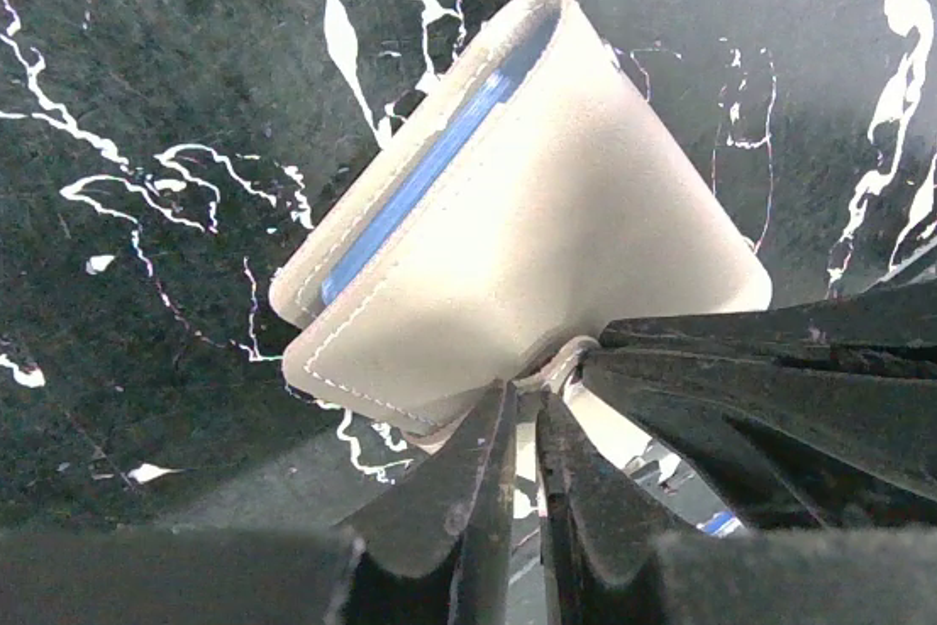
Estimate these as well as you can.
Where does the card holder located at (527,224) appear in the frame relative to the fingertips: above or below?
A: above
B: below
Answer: A
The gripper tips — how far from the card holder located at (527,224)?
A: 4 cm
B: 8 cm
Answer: A
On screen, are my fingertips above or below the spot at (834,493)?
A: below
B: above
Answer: B
